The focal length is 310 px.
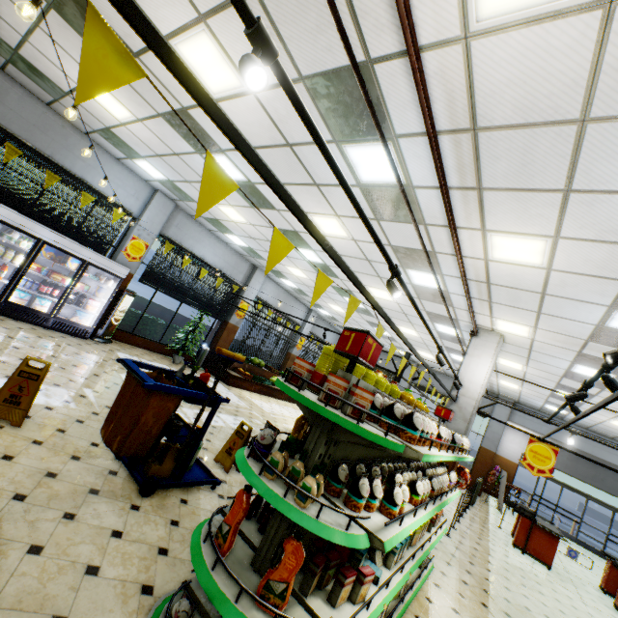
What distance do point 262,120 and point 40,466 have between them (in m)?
5.05

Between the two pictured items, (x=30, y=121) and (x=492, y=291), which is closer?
(x=492, y=291)

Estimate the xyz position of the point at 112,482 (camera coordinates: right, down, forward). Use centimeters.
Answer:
(-219, 193, 345)

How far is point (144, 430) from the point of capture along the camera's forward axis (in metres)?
3.35

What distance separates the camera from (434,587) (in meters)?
4.55

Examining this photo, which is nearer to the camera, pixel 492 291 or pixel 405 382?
pixel 492 291

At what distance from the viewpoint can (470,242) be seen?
5020 mm

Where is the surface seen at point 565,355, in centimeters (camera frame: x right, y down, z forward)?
(624, 114, 752)

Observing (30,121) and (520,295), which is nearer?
(520,295)

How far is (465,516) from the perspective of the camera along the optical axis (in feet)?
32.2

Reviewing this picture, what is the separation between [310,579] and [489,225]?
15.1 ft

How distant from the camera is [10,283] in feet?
23.6

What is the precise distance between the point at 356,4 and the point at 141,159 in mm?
7550

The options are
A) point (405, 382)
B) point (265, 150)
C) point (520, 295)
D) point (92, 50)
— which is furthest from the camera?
point (405, 382)

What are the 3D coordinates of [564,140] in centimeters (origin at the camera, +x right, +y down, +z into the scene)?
(238, -157, 288)

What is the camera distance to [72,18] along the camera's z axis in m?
4.38

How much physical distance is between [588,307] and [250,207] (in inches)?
283

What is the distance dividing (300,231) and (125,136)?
4.69 metres

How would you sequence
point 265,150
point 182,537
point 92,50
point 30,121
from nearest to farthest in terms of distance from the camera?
point 92,50
point 182,537
point 265,150
point 30,121

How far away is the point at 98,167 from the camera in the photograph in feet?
28.9

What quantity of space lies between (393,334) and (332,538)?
42.7 feet

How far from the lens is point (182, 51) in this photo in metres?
4.01

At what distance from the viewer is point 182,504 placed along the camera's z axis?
3.65 meters
